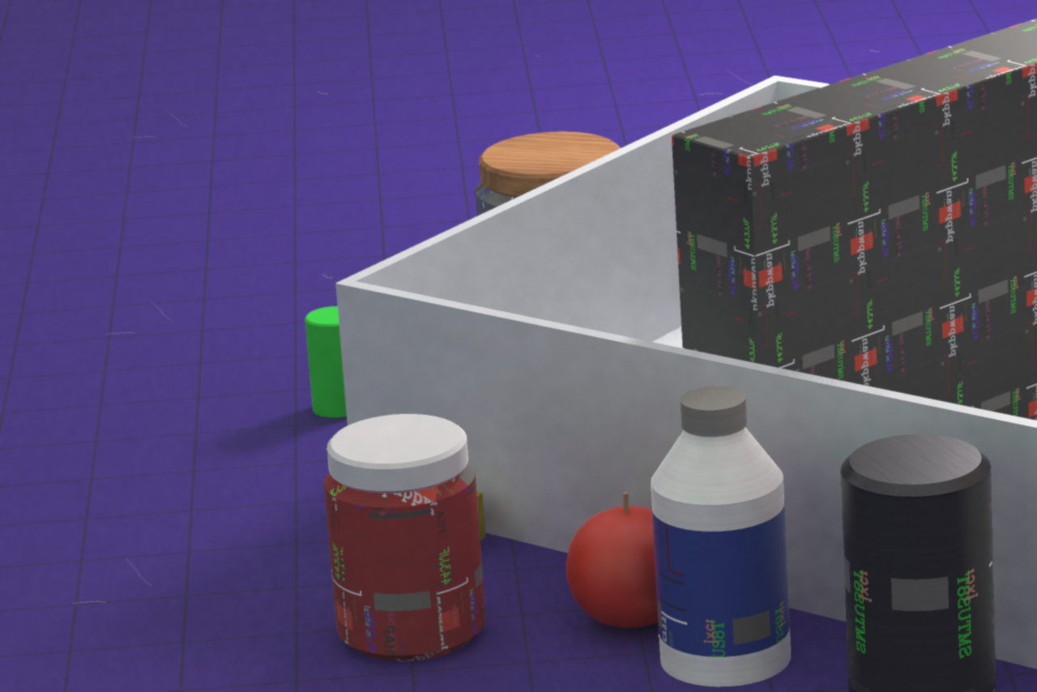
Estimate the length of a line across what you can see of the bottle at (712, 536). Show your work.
Physical size ≈ 6.0 cm
Edges: (654, 539), (785, 533)
Size in the image = sqrt((785 - 654)^2 + (539 - 533)^2) = 131 px
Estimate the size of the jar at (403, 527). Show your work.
Physical size ≈ 11.7 cm
Edges: (394, 415), (414, 660)
Size in the image = sqrt((414 - 394)^2 + (660 - 415)^2) = 246 px
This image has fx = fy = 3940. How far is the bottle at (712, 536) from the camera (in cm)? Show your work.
Depth = focal length * physical size / size in the image = 3940 * 6.0 / 131 = 180.5 cm
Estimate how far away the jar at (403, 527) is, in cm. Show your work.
Depth = focal length * physical size / size in the image = 3940 * 11.7 / 246 = 187.4 cm
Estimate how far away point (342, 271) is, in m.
2.39
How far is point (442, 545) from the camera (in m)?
1.84
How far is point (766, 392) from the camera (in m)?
1.86
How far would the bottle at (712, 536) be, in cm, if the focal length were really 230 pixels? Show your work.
Depth = focal length * physical size / size in the image = 230 * 6.0 / 131 = 10.5 cm
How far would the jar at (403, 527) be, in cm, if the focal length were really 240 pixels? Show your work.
Depth = focal length * physical size / size in the image = 240 * 11.7 / 246 = 11.4 cm
